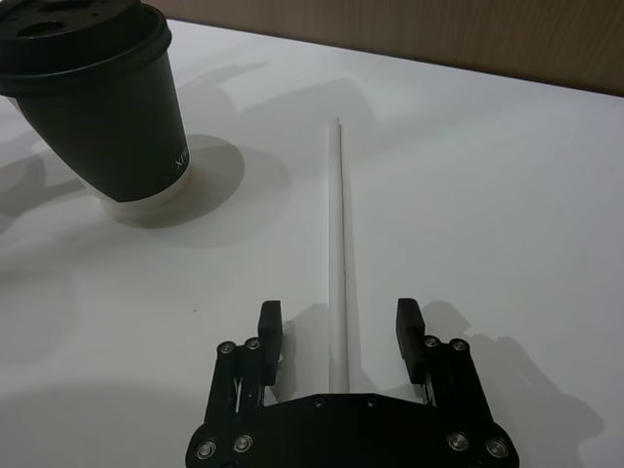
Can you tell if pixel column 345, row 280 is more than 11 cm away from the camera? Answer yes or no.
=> Yes
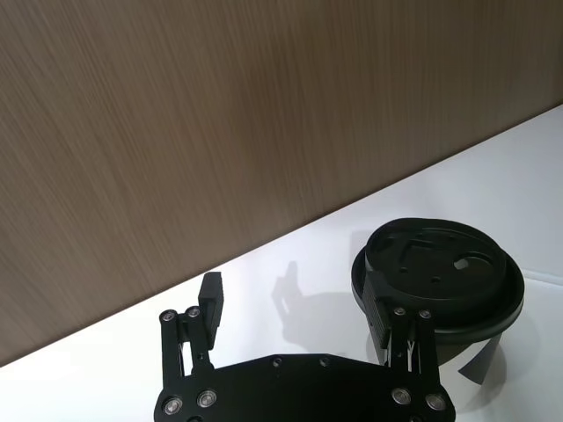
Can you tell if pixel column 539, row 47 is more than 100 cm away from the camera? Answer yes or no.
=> No
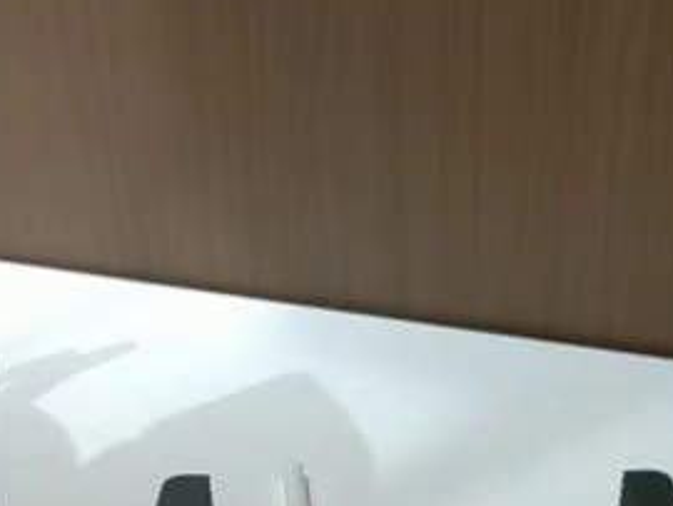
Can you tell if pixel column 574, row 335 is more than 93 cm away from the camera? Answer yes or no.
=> No
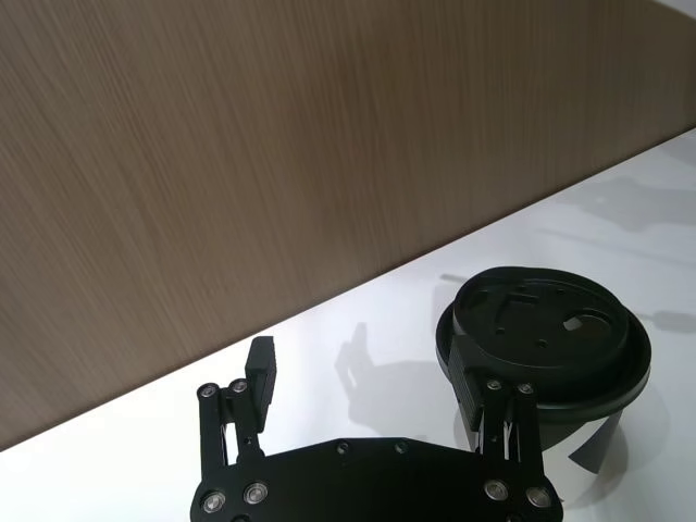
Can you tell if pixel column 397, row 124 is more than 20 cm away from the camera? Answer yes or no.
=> Yes
